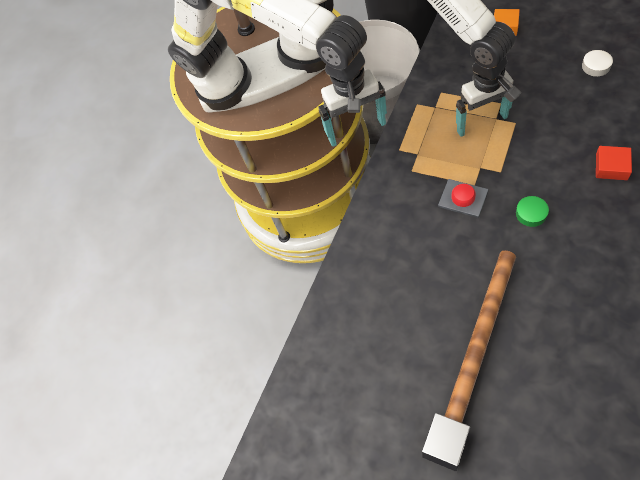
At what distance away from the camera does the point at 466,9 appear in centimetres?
124.8

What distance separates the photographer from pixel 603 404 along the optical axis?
1.191m

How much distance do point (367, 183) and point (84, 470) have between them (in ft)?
5.235

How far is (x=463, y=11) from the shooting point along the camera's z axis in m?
1.246

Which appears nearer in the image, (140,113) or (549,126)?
(549,126)

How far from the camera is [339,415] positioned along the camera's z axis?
126.7 centimetres

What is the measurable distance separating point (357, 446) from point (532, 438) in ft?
1.138

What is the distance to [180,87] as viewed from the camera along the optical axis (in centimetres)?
182.9

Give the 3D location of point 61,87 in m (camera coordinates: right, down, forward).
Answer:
(-1.388, -0.819, 3.225)

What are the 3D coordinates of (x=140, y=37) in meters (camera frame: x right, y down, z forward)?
(-0.987, -1.114, 3.304)

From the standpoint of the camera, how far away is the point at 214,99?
1.708 m

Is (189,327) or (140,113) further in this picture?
(140,113)

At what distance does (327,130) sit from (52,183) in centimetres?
209.2

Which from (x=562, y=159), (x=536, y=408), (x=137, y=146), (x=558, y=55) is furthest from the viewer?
(x=137, y=146)

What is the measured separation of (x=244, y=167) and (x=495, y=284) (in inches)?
37.19

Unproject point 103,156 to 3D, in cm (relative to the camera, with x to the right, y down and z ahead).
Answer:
(-106.3, -41.0, 295.0)

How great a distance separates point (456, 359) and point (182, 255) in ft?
5.287

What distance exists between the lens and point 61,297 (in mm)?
2616

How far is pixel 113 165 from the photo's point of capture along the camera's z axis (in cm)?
291.2

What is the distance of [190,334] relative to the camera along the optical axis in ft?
7.980

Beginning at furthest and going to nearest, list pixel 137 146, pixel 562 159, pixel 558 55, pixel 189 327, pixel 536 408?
pixel 137 146, pixel 189 327, pixel 558 55, pixel 562 159, pixel 536 408

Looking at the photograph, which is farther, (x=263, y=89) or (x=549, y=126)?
(x=263, y=89)

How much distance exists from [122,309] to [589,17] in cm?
202.2
